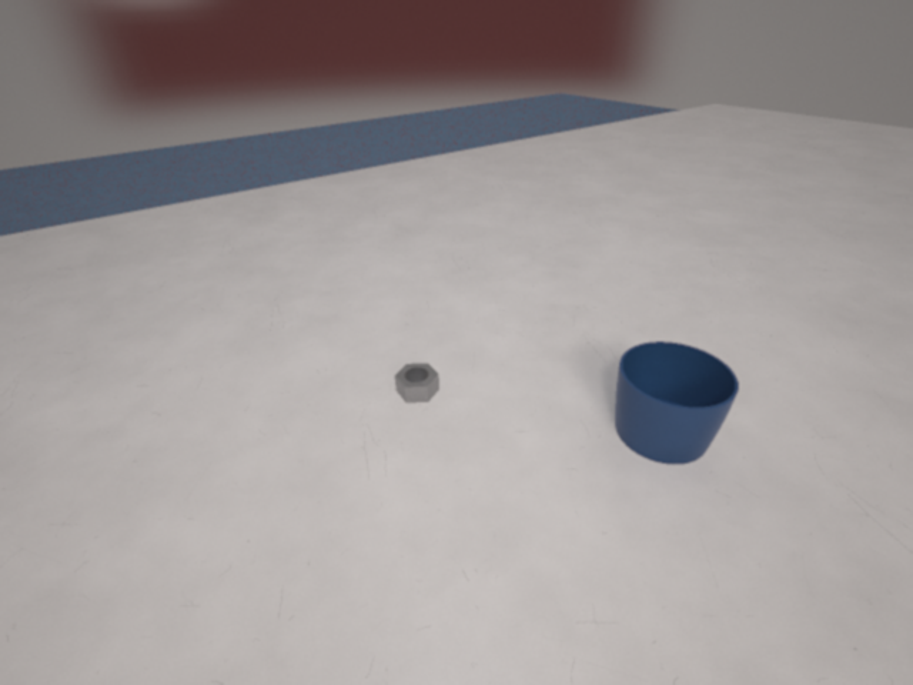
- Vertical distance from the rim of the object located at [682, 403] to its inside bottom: 0.040m
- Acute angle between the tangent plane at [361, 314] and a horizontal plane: 0 deg
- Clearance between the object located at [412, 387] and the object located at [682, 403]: 0.112m
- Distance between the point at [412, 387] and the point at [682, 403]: 0.170m
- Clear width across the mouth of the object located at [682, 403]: 0.058m
